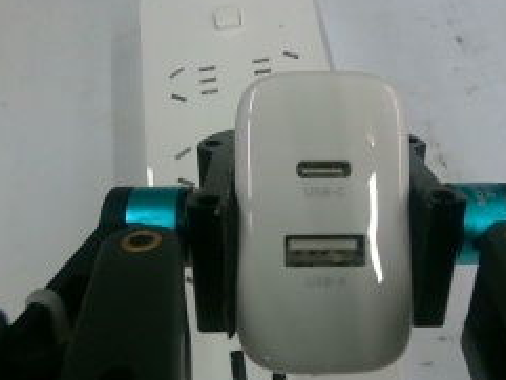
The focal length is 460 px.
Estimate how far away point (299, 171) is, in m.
0.096
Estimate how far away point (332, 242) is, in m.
0.093
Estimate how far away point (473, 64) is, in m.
0.239
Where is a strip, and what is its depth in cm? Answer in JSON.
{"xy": [194, 36], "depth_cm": 21.7}
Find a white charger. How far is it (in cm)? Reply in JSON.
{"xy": [322, 225], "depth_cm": 9.4}
